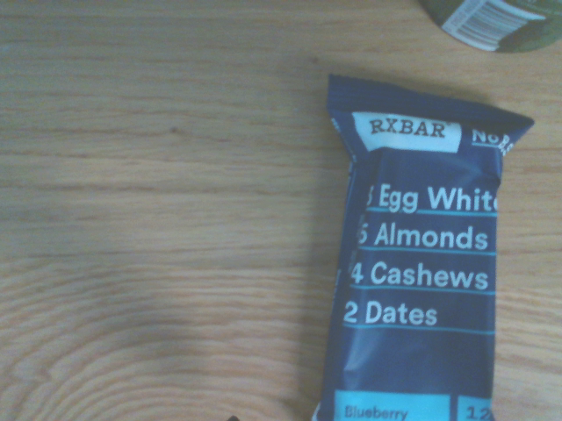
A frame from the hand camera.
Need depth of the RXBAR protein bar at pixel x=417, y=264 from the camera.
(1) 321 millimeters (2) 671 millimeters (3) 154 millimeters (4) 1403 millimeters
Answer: (3)
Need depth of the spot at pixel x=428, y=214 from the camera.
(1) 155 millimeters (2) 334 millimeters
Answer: (1)
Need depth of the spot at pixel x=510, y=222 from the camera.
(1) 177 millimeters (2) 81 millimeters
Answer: (1)
